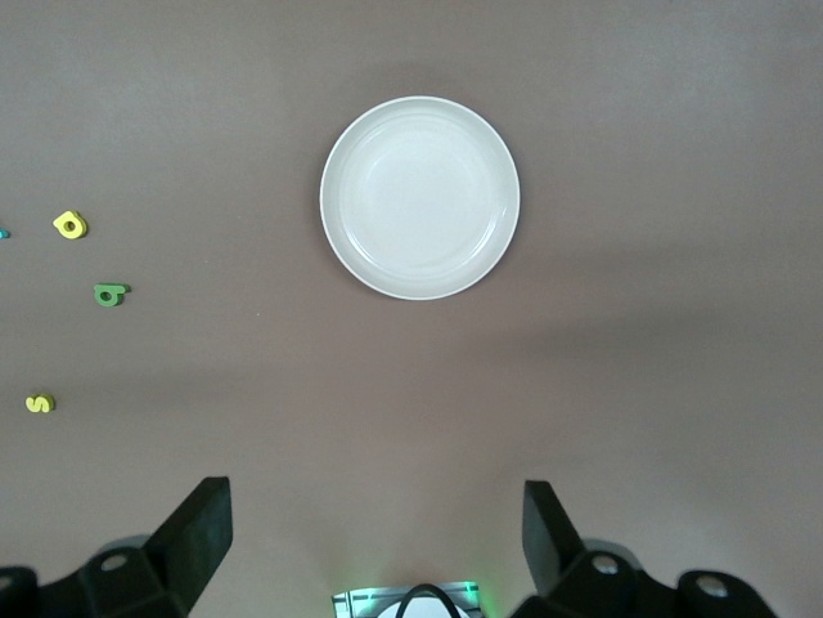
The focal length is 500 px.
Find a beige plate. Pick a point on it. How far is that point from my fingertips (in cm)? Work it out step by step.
Where the fingertips would meet: at (381, 492), depth ≈ 16.4 cm
Beige plate: at (421, 198), depth ≈ 50.8 cm
Ahead = object depth − fingertip depth = 50.8 − 16.4 = 34.4 cm
Right of the fingertips ≈ 1.7 cm
Down from the fingertips ≈ -17.4 cm
Straight-line distance = √(ahead² + right² + down²) = √(34.4² + 1.7² + (-17.4)²) = 38.6 cm
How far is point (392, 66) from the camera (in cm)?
47.5
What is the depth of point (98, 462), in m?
0.592
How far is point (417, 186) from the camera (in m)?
0.504
